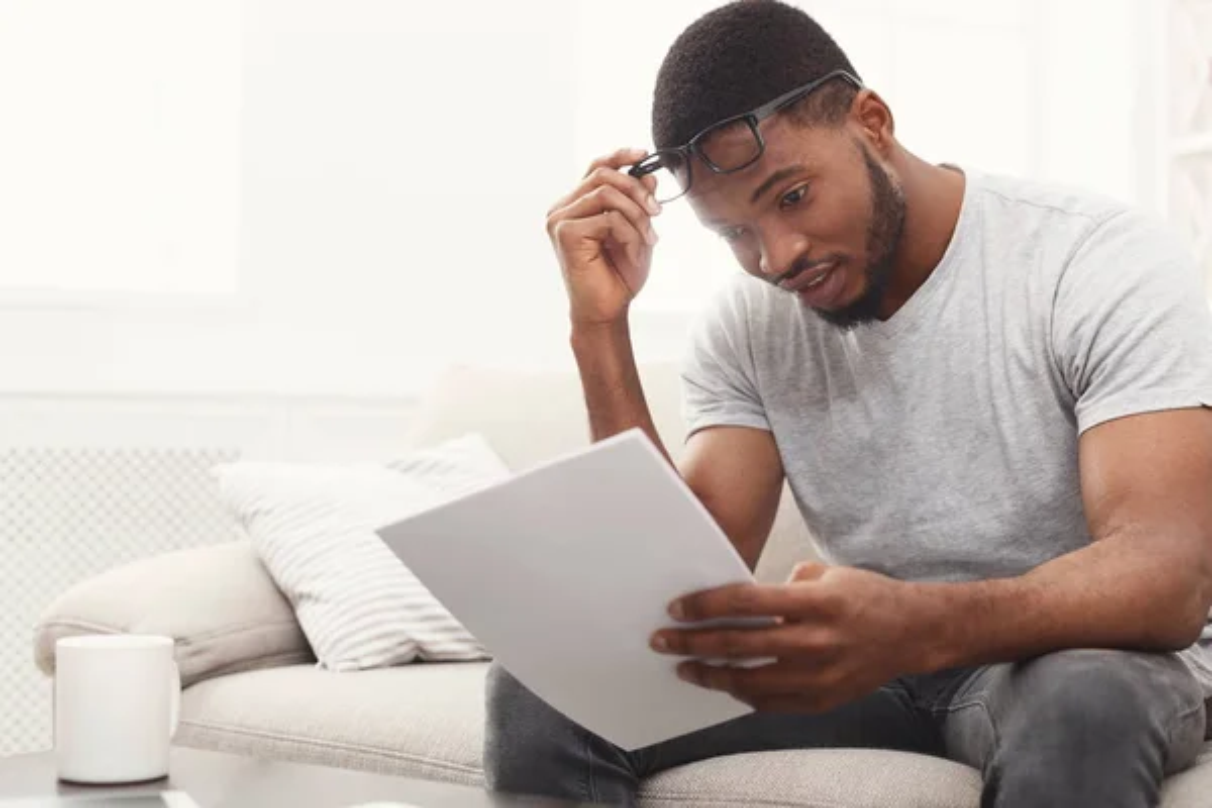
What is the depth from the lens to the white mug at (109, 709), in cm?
128.5
